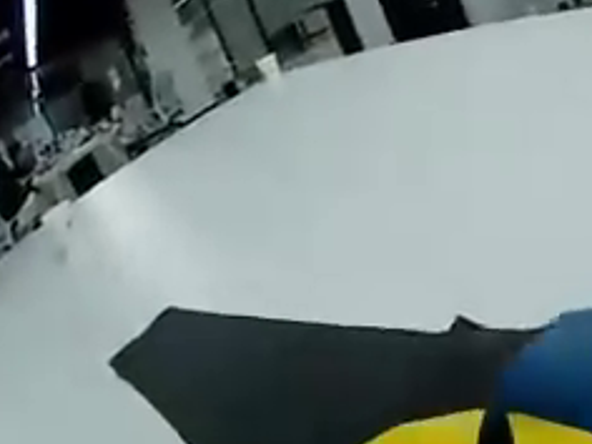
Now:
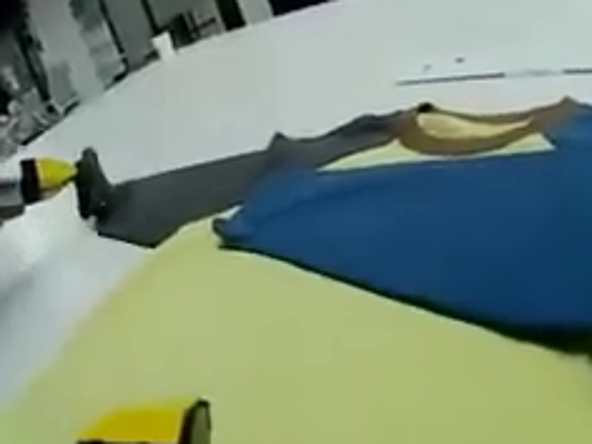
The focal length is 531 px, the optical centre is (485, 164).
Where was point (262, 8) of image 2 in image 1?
[380, 28]
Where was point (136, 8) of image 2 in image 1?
[245, 17]
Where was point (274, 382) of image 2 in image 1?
out of view
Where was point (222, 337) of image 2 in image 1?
out of view
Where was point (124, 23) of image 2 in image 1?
[232, 32]
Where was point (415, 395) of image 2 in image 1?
out of view
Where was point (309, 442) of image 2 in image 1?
out of view
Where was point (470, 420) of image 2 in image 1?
out of view
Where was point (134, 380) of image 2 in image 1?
out of view
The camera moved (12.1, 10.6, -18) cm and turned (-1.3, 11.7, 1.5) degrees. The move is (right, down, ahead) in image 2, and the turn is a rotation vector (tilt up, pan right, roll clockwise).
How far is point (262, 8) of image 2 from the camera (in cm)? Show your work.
Match in image 1: (380, 28)
Lens distortion: too large to triangulate
Estimated depth: about 289.9 cm
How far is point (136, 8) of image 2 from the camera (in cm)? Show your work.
Match in image 1: (245, 17)
Lens distortion: too large to triangulate
Estimated depth: about 458.4 cm
